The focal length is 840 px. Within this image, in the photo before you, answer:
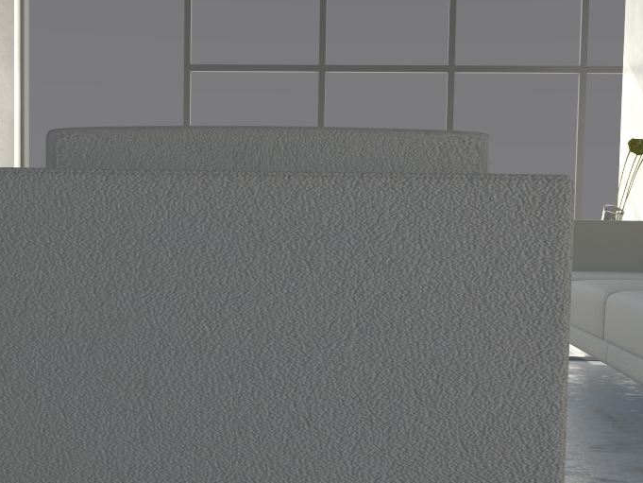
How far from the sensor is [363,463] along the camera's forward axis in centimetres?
99

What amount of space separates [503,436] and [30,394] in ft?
1.89

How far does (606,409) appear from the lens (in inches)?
99.3

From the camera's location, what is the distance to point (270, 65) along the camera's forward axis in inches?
250

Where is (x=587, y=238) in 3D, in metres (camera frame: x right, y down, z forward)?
(1.11, -0.01, 3.51)

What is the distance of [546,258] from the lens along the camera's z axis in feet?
3.21

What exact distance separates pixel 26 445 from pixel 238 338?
30cm

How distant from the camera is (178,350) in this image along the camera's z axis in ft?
3.30

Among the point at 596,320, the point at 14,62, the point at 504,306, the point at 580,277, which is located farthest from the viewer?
the point at 14,62

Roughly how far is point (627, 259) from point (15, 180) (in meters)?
2.99

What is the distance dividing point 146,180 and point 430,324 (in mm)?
380

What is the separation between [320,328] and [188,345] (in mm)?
162

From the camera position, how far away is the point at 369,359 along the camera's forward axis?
993 mm

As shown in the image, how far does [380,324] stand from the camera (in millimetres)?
992

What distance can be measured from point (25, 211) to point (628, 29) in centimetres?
482

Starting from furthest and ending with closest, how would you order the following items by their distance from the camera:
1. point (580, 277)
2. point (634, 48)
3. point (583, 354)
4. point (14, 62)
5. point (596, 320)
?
point (14, 62)
point (634, 48)
point (583, 354)
point (580, 277)
point (596, 320)

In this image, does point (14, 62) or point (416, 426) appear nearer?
point (416, 426)

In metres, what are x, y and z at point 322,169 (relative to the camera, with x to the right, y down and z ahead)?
(0.00, -0.09, 1.06)

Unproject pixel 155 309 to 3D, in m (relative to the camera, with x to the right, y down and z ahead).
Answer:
(-0.20, 0.08, 1.01)

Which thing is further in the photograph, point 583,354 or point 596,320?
point 583,354

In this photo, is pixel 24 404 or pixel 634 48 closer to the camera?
pixel 24 404

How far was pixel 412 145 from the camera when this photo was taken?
41.4 inches

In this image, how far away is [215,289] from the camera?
1004 millimetres
